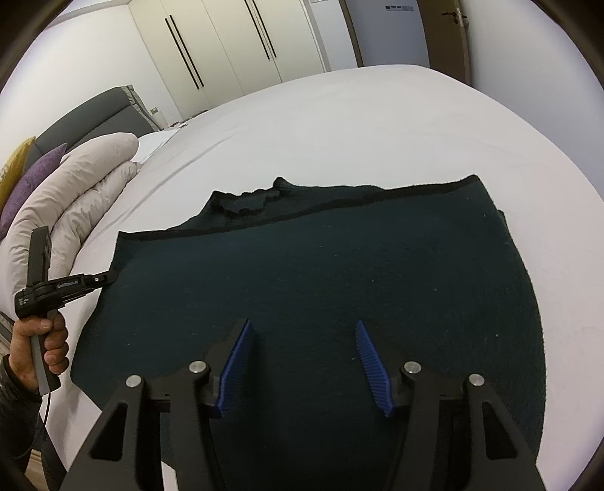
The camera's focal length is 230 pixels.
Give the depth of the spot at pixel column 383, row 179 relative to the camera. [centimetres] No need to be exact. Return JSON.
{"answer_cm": 24}
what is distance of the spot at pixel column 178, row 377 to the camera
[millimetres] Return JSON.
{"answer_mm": 66}
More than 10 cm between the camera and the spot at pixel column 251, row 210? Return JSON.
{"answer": true}
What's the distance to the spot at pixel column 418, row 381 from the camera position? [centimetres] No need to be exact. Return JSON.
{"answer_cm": 6}
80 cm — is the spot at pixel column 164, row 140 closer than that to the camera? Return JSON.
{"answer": false}
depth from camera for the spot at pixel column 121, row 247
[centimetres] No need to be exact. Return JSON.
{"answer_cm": 26}
